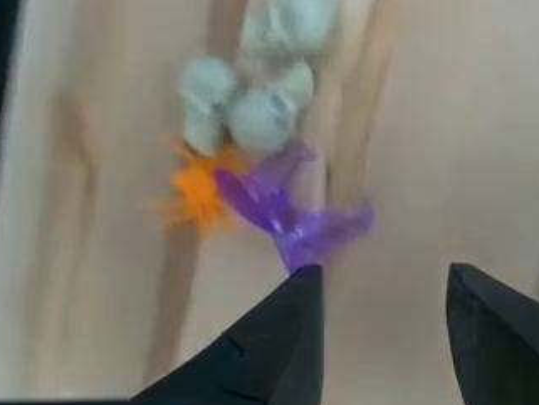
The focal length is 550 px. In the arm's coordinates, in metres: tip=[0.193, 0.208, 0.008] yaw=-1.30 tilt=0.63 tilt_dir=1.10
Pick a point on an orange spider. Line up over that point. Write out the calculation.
Orange spider: pixel (198, 209)
Spot straight below the gripper: (421, 278)
Offset right in the picture ≈ -0.064 m
Offset up in the picture ≈ 0.016 m
Picture right, in the arm's axes = (cos(yaw), sin(yaw)) = (cos(-1.30), sin(-1.30)) = (0.267, -0.964)
Picture up, in the arm's axes = (-sin(yaw), cos(yaw)) = (0.964, 0.267)
Move = offset right * picture right + offset up * picture up = -0.064 * (0.267, -0.964) + 0.016 * (0.964, 0.267) = (-0.002, 0.066) m
Target = tip + move = (0.193, 0.208) + (-0.002, 0.066) = (0.191, 0.274) m
Length of the move = sqrt((-0.002)^2 + 0.066^2) = 0.066 m
Lined up to begin with (within 0.02 m)? 0.066 >= 0.02, so no
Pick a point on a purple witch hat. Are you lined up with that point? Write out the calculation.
Purple witch hat: pixel (309, 232)
Spot straight below the gripper: (421, 278)
Offset right in the picture ≈ -0.029 m
Offset up in the picture ≈ 0.010 m
Picture right, in the arm's axes = (cos(yaw), sin(yaw)) = (cos(-1.30), sin(-1.30)) = (0.267, -0.964)
Picture up, in the arm's axes = (-sin(yaw), cos(yaw)) = (0.964, 0.267)
Move = offset right * picture right + offset up * picture up = -0.029 * (0.267, -0.964) + 0.010 * (0.964, 0.267) = (0.002, 0.031) m
Target = tip + move = (0.193, 0.208) + (0.002, 0.031) = (0.195, 0.239) m
Length of the move = sqrt(0.002^2 + 0.031^2) = 0.031 m
Lined up (within 0.02 m)? 0.031 >= 0.02, so no
